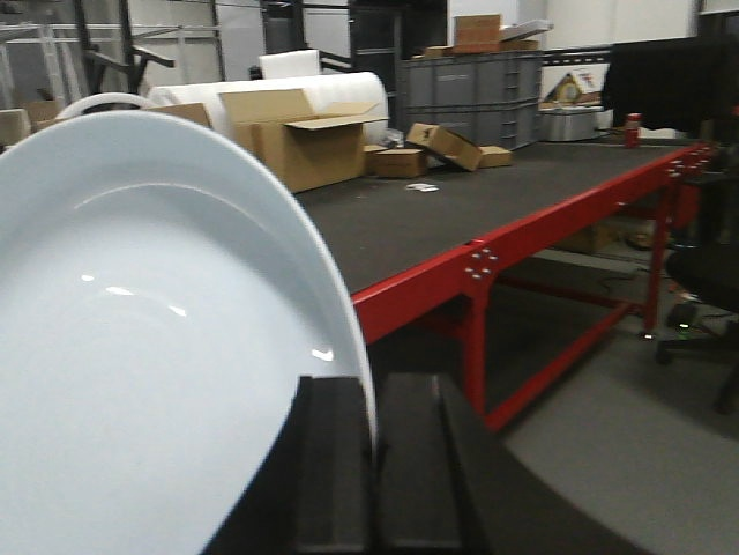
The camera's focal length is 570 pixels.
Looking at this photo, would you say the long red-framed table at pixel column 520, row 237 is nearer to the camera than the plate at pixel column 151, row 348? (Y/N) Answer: N
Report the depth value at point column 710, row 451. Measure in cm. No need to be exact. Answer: around 169 cm
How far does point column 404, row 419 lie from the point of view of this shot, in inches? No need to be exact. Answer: around 4 in
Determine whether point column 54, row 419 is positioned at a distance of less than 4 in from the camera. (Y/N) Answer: N
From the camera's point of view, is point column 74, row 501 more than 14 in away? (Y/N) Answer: N
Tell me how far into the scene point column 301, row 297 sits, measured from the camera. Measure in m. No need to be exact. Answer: around 0.16 m
